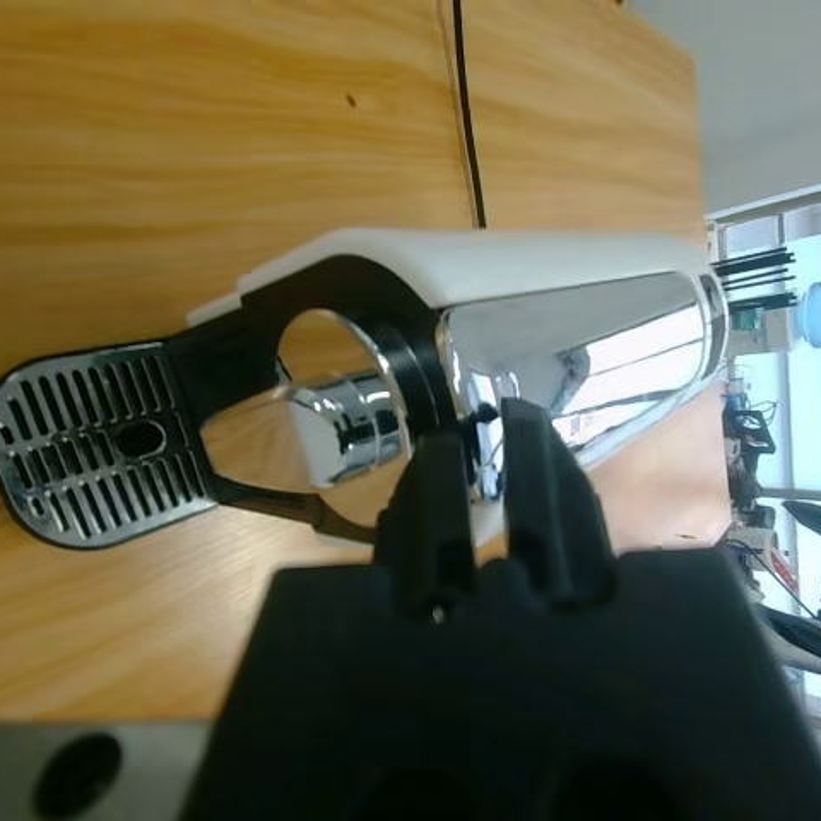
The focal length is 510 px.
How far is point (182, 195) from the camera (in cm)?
26.9
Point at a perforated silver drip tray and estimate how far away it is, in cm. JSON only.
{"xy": [84, 435], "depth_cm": 22.0}
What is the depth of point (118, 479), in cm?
23.0
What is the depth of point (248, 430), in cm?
14.1
